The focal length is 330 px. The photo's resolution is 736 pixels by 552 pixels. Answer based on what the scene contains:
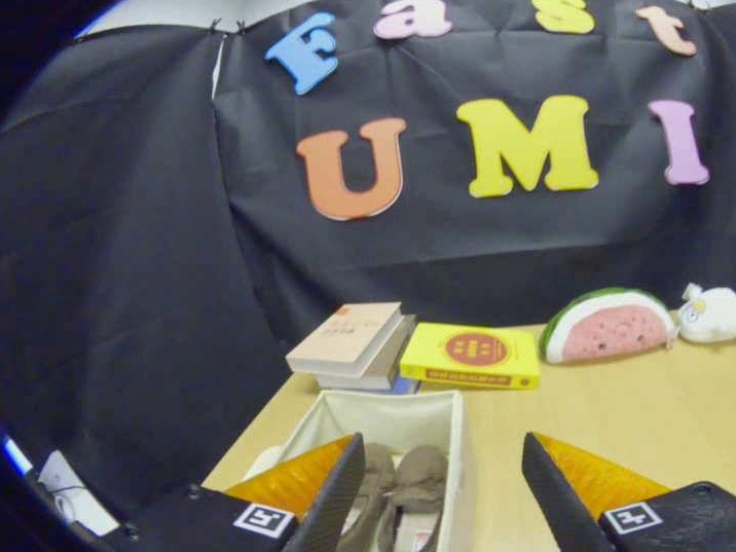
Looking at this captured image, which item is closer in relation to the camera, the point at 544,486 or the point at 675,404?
the point at 544,486

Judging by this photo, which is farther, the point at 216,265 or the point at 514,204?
the point at 216,265

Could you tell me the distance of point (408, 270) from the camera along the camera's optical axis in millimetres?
960

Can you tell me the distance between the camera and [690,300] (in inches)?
20.10

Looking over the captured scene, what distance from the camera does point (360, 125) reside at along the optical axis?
0.898 metres

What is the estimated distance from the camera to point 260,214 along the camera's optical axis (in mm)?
1028

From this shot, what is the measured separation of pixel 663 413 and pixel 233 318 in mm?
1140

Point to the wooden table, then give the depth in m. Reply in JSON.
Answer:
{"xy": [669, 412], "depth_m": 0.323}

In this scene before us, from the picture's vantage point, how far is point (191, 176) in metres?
0.926

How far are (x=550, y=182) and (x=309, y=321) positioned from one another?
2.961 ft

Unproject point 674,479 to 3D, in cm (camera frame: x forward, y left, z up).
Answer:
(20.0, -37.4, -31.2)

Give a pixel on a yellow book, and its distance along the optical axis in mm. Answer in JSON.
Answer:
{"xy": [472, 355], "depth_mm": 603}

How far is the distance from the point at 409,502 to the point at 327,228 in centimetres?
86.5

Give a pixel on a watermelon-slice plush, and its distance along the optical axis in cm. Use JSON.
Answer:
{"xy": [608, 326], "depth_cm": 51.4}

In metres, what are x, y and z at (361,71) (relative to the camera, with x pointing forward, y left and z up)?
(0.847, 0.074, 0.728)

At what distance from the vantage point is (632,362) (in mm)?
498

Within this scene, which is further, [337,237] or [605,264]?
[337,237]

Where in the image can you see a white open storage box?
[443,433]

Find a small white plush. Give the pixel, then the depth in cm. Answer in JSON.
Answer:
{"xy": [715, 315], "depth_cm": 40.4}

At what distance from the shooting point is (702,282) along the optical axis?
63.4cm

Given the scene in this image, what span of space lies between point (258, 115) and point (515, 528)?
4.403ft

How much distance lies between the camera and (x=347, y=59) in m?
0.850
